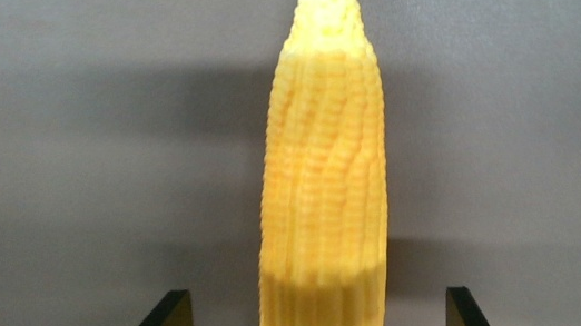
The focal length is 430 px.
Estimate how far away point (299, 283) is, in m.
0.147
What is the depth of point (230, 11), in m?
0.169
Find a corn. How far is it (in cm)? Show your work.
Pixel: (325, 208)
Edges: (264, 178), (385, 181)
Apparent size = sqrt((385 - 264)^2 + (181 - 178)^2) = 121 px
Actual size: about 4.3 cm
Distance = focal length * actual size / apparent size = 430 * 4.3 / 121 = 15.3 cm
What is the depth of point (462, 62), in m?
0.169
